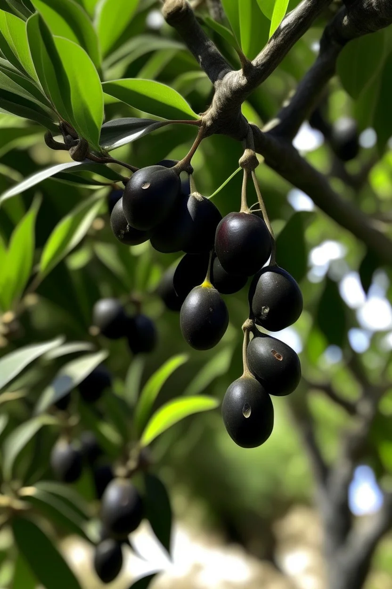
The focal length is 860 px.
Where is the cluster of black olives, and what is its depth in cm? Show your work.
Position in the image: (216, 278)
Endpoints: (152, 167), (273, 424)
Size in the image = √((273 - 152)² + (424 - 167)²) = 284 px
Physical size ≈ 8.6 cm
Distance from the camera = focal length · physical size / size in the image = 860 · 8.6 / 284 = 26.0 cm
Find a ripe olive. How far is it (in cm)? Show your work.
Position in the image: (248, 412)
Endpoints: (242, 376), (252, 447)
Size in the image = √((252 - 242)² + (447 - 376)²) = 72 px
Physical size ≈ 2.1 cm
Distance from the camera = focal length · physical size / size in the image = 860 · 2.1 / 72 = 25.1 cm
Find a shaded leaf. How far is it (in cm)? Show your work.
Position in the image: (150, 98)
Endpoints: (103, 82), (197, 116)
Size in the image = √((197 - 103)² + (116 - 82)²) = 100 px
Physical size ≈ 3.3 cm
Distance from the camera = focal length · physical size / size in the image = 860 · 3.3 / 100 = 28.4 cm
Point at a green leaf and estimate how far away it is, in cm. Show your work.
Position in the image: (82, 89)
Endpoints: (69, 40), (97, 147)
Size in the image = √((97 - 69)² + (147 - 40)²) = 111 px
Physical size ≈ 3.4 cm
Distance from the camera = focal length · physical size / size in the image = 860 · 3.4 / 111 = 26.3 cm
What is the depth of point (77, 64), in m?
0.263
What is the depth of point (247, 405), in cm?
25.4
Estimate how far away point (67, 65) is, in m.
0.263
